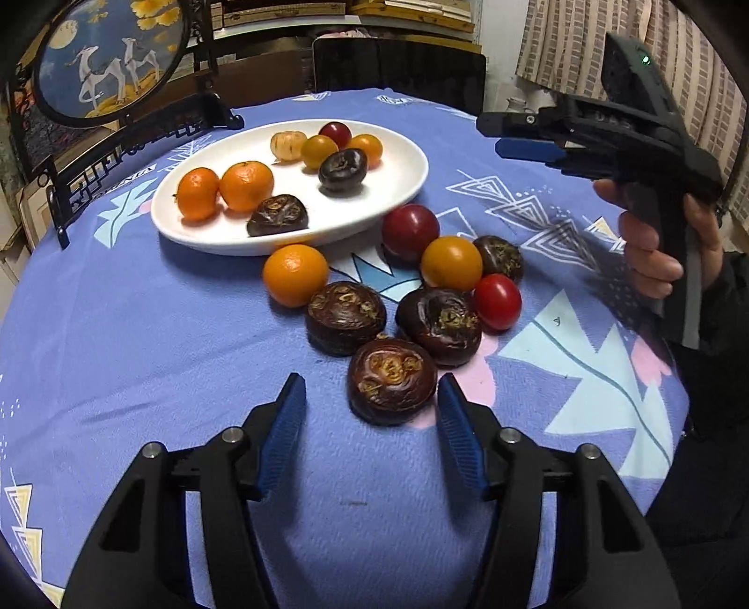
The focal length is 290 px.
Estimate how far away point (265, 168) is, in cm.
20.1
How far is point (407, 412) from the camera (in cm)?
11.3
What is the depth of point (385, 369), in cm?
12.1
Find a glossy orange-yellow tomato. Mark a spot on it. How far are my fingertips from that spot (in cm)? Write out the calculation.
Where the fingertips would meet: at (370, 383), depth ≈ 13.1 cm
Glossy orange-yellow tomato: at (451, 261), depth ≈ 15.3 cm
Forward = object depth - fingertip depth = 15.3 - 13.1 = 2.2 cm
Right of the fingertips ≈ 4.4 cm
Down from the fingertips ≈ -6.1 cm
Total distance = √(forward² + right² + down²) = √(2.2² + 4.4² + (-6.1)²) = 7.8 cm
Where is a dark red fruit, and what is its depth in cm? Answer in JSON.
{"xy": [409, 227], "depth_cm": 17.0}
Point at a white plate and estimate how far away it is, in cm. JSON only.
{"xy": [391, 184], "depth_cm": 24.5}
